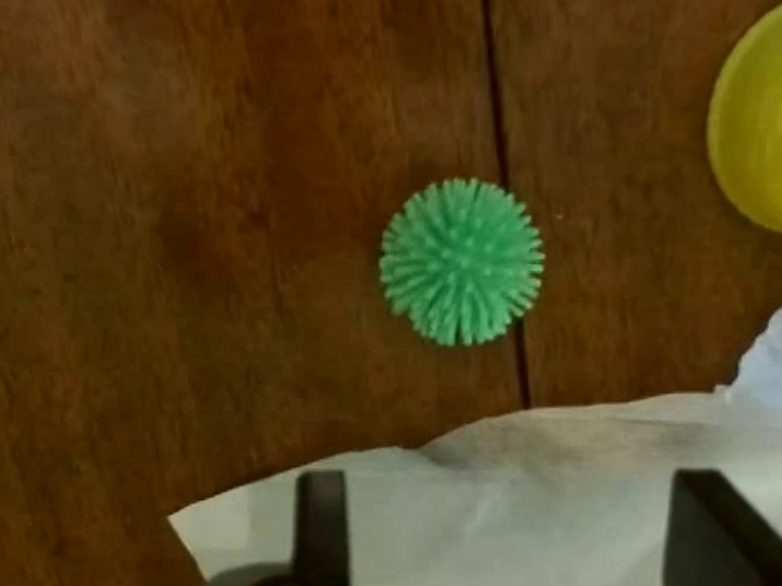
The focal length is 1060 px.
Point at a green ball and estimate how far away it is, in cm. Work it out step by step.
Pixel: (460, 247)
Opposite edges: (406, 317), (519, 203)
Size in the image = √((519 − 406)² + (317 − 203)²) = 161 px
Real size ≈ 4.0 cm
Distance = focal length × real size ÷ size in the image = 1060 × 4.0 ÷ 161 = 26.3 cm
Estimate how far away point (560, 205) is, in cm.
26.9
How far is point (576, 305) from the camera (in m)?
0.28
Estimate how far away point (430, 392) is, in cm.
28.5
